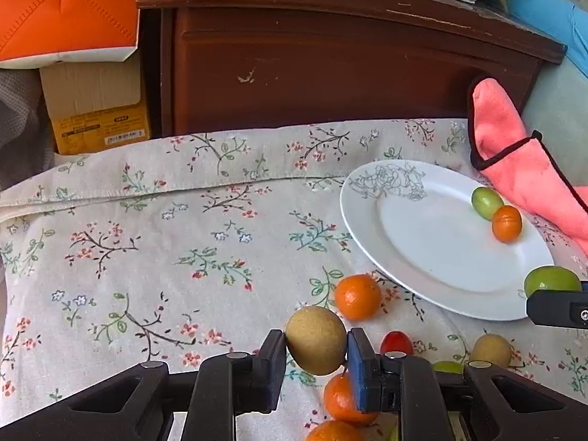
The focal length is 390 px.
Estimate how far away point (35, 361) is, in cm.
17.9
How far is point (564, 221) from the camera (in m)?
0.37
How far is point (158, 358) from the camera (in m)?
0.20
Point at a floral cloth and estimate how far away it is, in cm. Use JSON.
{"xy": [172, 250], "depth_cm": 26.3}
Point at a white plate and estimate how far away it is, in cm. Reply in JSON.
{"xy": [410, 215], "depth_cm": 33.4}
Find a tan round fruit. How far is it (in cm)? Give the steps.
Location: (314, 332)
Edge pixels: (313, 306), (319, 375)
Span in pixels = sqrt((319 - 313)^2 + (375 - 306)^2) = 69 px
Physical span ≈ 2.6 cm
Depth = focal length * physical span / span in pixels = 390 * 2.6 / 69 = 14.7 cm
